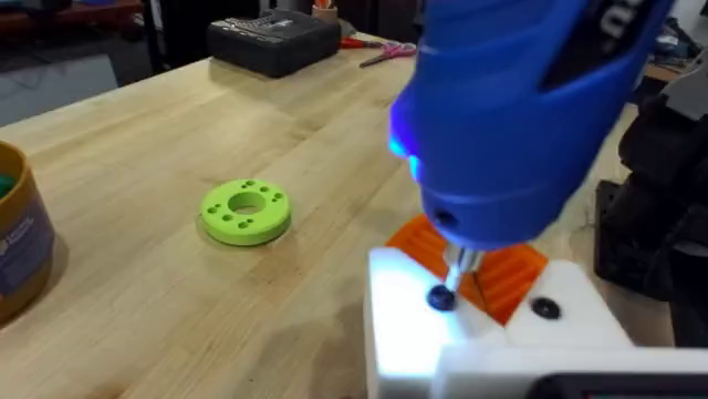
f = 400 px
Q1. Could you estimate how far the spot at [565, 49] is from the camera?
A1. 9.1 cm

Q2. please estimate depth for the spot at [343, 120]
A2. 62.4 cm

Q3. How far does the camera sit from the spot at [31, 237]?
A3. 29.4 cm

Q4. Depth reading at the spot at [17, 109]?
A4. 126.0 cm

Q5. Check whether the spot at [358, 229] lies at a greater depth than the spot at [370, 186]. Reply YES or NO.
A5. NO

